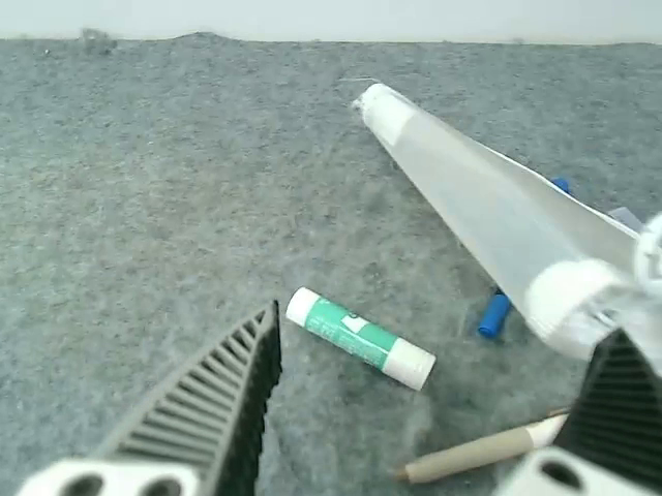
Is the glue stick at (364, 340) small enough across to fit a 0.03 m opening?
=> yes
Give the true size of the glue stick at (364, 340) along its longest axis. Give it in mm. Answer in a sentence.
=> The length of the glue stick at (364, 340) is about 76 mm.
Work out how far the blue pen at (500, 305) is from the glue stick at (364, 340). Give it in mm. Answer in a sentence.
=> distance from the blue pen at (500, 305) to the glue stick at (364, 340) is roughly 79 mm
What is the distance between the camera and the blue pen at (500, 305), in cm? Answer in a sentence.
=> The estimated depth of the blue pen at (500, 305) from the camera is 24.7 cm.
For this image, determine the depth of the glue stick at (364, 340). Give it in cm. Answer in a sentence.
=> Relative to the camera, the glue stick at (364, 340) sits at a depth of 22.1 cm.
